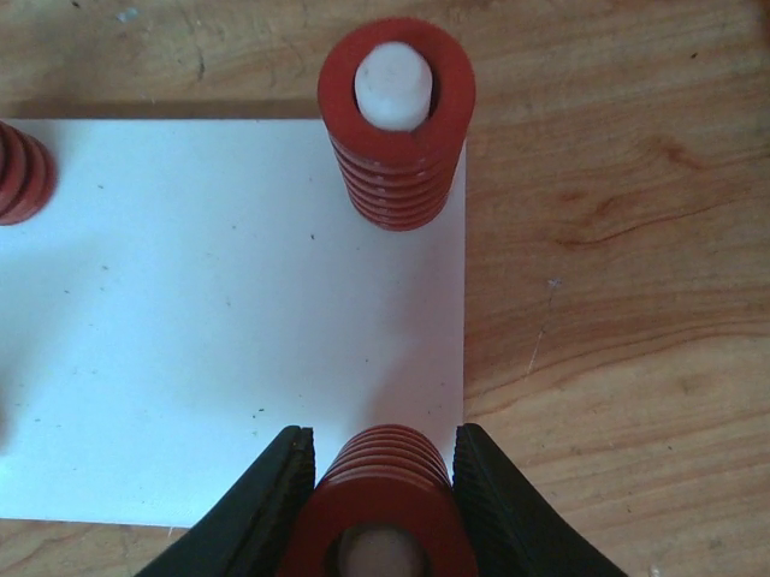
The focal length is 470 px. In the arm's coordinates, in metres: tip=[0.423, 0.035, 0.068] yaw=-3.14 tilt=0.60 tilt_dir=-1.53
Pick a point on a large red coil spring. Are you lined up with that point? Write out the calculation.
Large red coil spring: pixel (28, 167)
Going straight down, the gripper lands at: (385, 447)
Gap right in the picture ~ -0.103 m
Gap up in the picture ~ 0.071 m
Picture right, in the arm's axes = (cos(yaw), sin(yaw)) = (cos(-3.14), sin(-3.14)) = (-1.000, -0.002)
Picture up, in the arm's axes = (-sin(yaw), cos(yaw)) = (0.002, -1.000)
Move = gap right * picture right + gap up * picture up = -0.103 * (-1.000, -0.002) + 0.071 * (0.002, -1.000) = (0.103, -0.071) m
Goal = tip + move = (0.423, 0.035) + (0.103, -0.071) = (0.526, -0.036) m
Length of the move = sqrt(0.103**2 + (-0.071)**2) = 0.125 m
Lined up (within 0.02 m)? 0.125 >= 0.02, so no
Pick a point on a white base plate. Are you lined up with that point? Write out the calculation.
White base plate: pixel (201, 299)
Going straight down, the gripper lands at: (385, 447)
Gap right in the picture ~ -0.056 m
Gap up in the picture ~ 0.034 m
Picture right, in the arm's axes = (cos(yaw), sin(yaw)) = (cos(-3.14), sin(-3.14)) = (-1.000, -0.002)
Picture up, in the arm's axes = (-sin(yaw), cos(yaw)) = (0.002, -1.000)
Move = gap right * picture right + gap up * picture up = -0.056 * (-1.000, -0.002) + 0.034 * (0.002, -1.000) = (0.056, -0.034) m
Goal = tip + move = (0.423, 0.035) + (0.056, -0.034) = (0.479, 0.001) m
Length of the move = sqrt(0.056**2 + (-0.034)**2) = 0.066 m
Lined up (within 0.02 m)? 0.066 >= 0.02, so no
